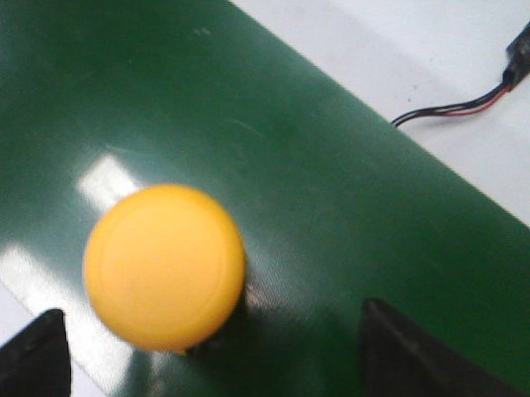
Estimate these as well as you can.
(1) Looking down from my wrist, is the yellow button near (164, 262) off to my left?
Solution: Yes.
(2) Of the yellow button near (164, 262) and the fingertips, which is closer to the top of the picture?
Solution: The yellow button near (164, 262).
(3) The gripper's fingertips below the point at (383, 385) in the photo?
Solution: No.
